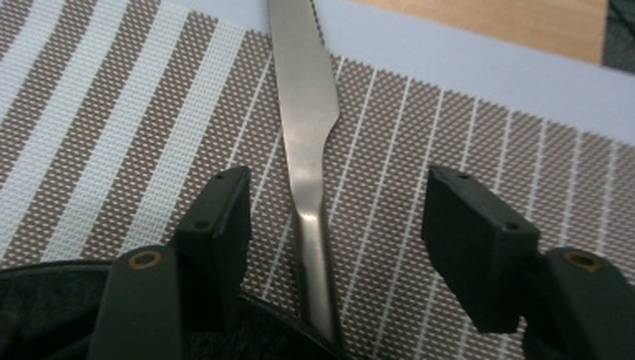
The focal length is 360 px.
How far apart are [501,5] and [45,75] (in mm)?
181

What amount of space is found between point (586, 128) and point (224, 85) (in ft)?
0.446

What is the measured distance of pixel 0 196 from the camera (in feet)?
0.372

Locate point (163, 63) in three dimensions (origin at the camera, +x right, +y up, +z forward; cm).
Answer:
(-5.6, 4.2, 12.8)

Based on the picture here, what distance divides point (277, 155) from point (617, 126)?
0.127 meters

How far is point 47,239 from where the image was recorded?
11.2cm

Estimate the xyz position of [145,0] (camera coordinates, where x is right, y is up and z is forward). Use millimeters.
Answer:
(-66, 68, 132)

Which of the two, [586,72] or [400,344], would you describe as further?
[586,72]

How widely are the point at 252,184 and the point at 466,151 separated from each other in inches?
3.04

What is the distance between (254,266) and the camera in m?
0.117

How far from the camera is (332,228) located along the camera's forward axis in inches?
4.77

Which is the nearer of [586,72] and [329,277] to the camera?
[329,277]

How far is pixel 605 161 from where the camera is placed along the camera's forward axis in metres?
0.135

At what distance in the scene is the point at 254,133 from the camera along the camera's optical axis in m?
0.125

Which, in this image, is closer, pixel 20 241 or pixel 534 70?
pixel 20 241

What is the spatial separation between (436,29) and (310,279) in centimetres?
10.6

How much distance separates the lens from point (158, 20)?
0.131 m

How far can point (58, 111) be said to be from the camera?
0.121m

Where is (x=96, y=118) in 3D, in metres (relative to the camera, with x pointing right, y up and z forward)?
(-0.077, 0.021, 0.122)

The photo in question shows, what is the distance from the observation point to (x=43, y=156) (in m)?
0.118

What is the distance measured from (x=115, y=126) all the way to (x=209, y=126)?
0.033 m
